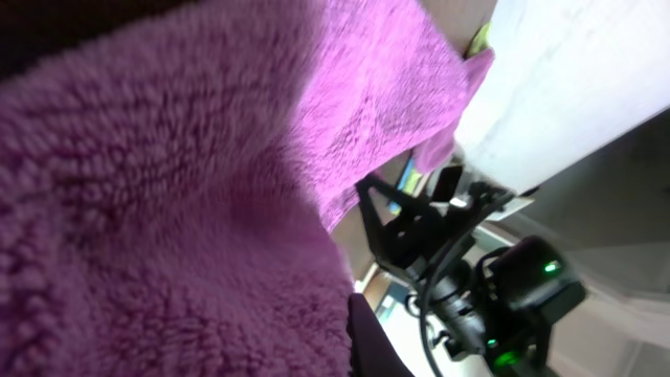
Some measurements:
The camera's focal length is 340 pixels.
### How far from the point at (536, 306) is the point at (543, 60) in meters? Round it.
The Euclidean distance from the point at (543, 60) to the point at (536, 306) measures 0.59 m.

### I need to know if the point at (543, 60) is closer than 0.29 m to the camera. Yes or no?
no

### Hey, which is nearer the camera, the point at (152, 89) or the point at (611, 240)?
The nearer to the camera, of the point at (152, 89) and the point at (611, 240), is the point at (152, 89).

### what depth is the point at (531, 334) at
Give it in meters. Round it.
The range from the camera to the point at (531, 334) is 0.30 m.

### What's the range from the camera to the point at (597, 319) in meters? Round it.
From the lens, the point at (597, 319) is about 2.70 m away.

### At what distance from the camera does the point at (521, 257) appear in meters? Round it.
The camera is separated from the point at (521, 257) by 0.30 m.

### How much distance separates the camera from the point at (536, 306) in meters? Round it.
The point at (536, 306) has a depth from the camera of 0.30 m.

